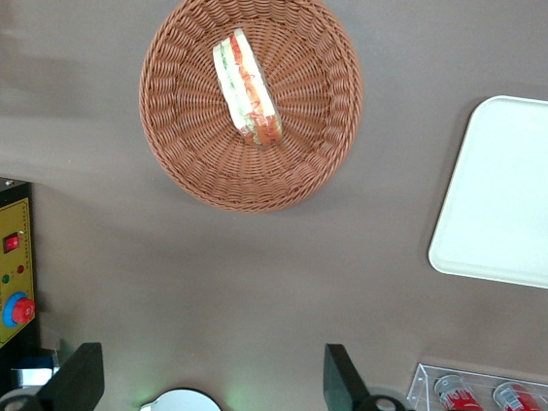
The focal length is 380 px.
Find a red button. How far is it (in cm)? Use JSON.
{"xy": [23, 311], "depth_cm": 61.7}
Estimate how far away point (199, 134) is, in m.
0.554
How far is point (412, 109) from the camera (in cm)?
52.4
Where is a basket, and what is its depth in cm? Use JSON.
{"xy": [184, 125], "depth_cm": 55.2}
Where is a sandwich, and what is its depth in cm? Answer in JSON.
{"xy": [247, 87], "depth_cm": 44.0}
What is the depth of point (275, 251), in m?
0.615
